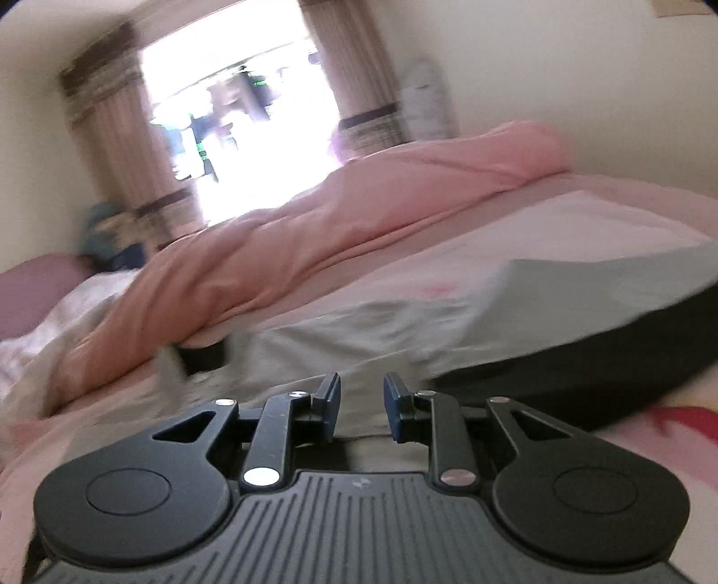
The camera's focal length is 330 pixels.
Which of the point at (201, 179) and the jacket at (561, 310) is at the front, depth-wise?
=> the jacket at (561, 310)
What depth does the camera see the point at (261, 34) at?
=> 2.01 m
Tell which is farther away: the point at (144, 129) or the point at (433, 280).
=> the point at (144, 129)
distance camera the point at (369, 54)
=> 1.86 m
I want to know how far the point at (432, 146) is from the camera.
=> 0.70 m
